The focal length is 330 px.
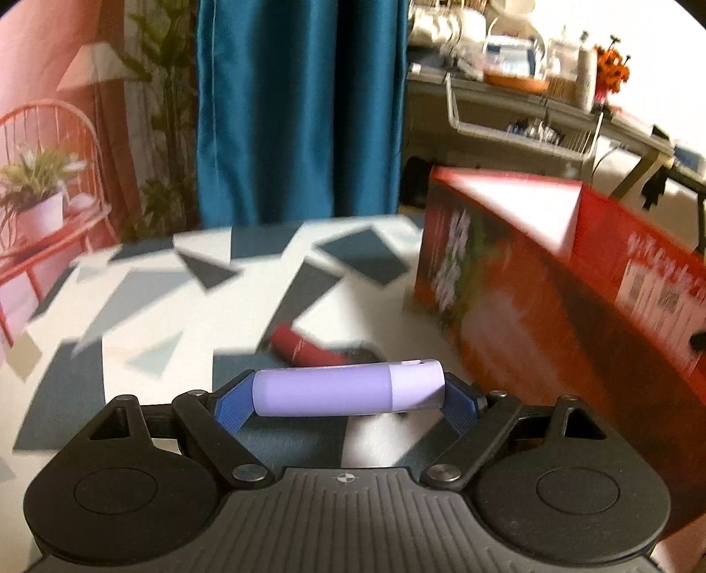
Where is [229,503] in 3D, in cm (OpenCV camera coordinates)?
(-2.2, 3.8, 4.9)

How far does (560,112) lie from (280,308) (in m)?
0.692

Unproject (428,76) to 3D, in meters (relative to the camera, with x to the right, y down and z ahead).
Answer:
(0.170, -0.467, 0.567)

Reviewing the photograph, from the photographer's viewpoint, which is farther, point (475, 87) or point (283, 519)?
point (475, 87)

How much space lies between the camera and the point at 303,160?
0.447m

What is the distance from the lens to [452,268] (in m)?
0.258

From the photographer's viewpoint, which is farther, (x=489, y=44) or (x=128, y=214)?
(x=128, y=214)

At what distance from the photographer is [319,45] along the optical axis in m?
0.346

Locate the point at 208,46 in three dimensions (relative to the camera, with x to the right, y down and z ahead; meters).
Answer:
(-0.174, -0.315, 0.296)

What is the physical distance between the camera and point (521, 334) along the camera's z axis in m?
0.180

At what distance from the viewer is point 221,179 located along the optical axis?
438 mm

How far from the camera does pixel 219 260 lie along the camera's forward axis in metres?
0.390

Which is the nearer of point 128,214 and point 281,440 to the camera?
point 281,440

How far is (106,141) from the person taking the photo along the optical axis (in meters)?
0.645

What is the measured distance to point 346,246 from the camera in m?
0.429

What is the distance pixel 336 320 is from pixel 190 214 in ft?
3.243

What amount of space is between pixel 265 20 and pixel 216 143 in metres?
0.187

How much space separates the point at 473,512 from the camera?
0.047 meters

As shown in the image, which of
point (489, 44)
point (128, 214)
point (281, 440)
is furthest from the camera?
point (128, 214)

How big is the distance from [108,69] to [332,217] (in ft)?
2.591

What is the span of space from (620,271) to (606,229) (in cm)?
5.2

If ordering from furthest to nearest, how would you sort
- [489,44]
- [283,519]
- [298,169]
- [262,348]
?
[489,44]
[298,169]
[262,348]
[283,519]

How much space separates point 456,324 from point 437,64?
738mm
